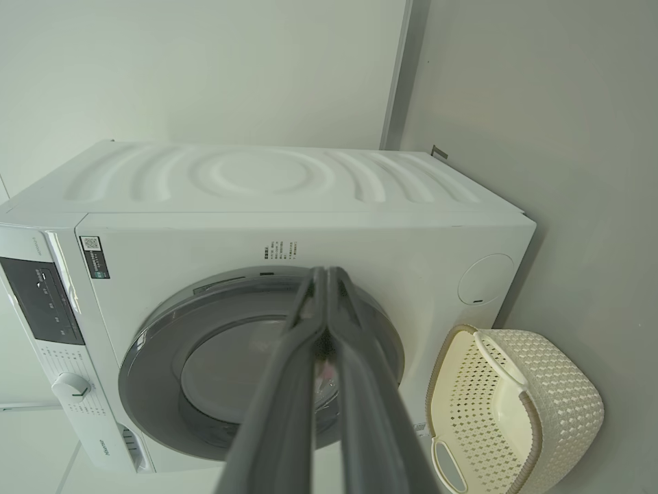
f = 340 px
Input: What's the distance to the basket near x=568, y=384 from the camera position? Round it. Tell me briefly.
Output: Its depth is about 18 in.
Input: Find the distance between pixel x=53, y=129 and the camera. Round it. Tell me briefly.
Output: Around 37 in.
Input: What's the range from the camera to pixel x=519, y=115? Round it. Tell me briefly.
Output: Maybe 26 in.
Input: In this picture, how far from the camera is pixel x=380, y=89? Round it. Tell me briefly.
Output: Roughly 40 in.
